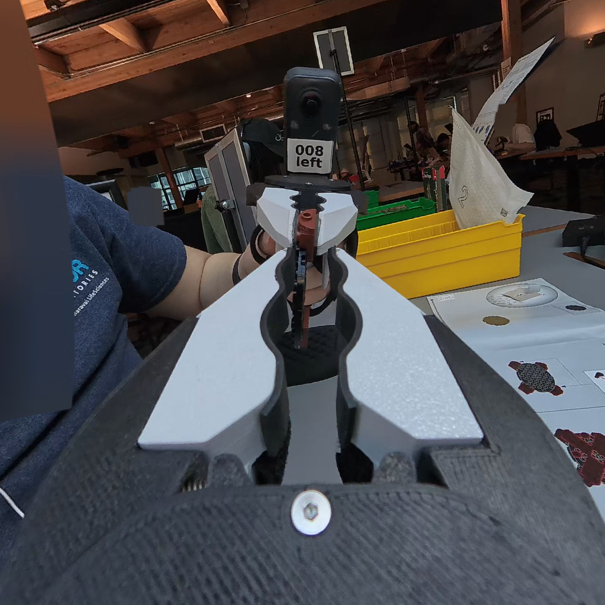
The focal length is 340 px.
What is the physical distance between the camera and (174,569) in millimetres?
48

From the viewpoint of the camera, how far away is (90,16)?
3.274m

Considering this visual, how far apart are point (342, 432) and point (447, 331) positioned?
0.828ft

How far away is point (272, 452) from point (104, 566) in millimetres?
36

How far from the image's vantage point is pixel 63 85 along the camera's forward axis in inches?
181.88

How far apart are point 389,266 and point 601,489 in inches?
14.92

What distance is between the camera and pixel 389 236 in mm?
723

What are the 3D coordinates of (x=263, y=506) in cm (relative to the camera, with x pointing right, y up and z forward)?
(-0.6, -3.0, 5.4)

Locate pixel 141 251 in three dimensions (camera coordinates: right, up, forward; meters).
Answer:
(-0.194, 0.065, 0.417)

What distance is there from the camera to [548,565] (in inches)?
1.81

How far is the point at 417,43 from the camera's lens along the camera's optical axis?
4259mm

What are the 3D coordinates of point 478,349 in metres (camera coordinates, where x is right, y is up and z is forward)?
(0.205, -0.052, 0.383)

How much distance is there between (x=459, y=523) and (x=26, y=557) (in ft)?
0.208

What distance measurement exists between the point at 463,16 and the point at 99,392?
594.8 cm

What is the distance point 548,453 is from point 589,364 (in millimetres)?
343

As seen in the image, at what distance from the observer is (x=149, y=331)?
2.366 meters

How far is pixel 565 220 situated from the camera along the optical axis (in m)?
0.745

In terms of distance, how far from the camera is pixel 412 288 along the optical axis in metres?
0.561
